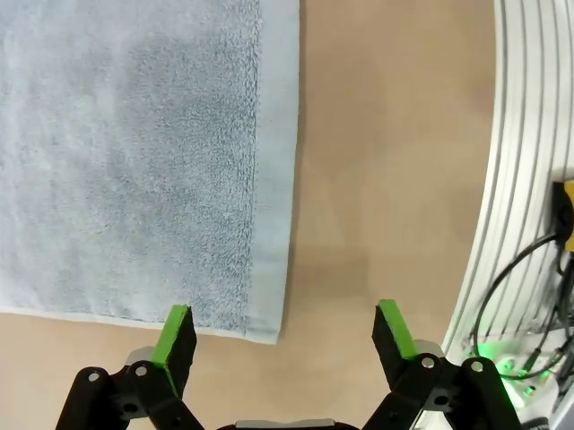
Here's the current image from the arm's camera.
Q1. Any idea how far the spot at (x=47, y=33) is from the spot at (x=341, y=212), in cm?
A1. 19.1 cm.

Q2. Depth to the spot at (x=280, y=130), please. Use cm.
A2. 14.6 cm.

Q3. Measured from the camera, is the spot at (x=335, y=373) farther than the spot at (x=341, y=212)? Reply YES or NO.
A3. YES.

Q4. Work out how far the spot at (x=335, y=373) is from the spot at (x=280, y=130). Use cm.
A4. 15.1 cm.

Q5. What distance is the spot at (x=121, y=285) from the camera at, in cm?
A5. 16.9 cm.

Q6. Judge whether the spot at (x=397, y=325) lies more than 5 cm away from the camera. Reply YES or NO.
A6. YES.

Q7. From the spot at (x=210, y=204), how far is the spot at (x=121, y=285), in cm?
A7. 7.5 cm.

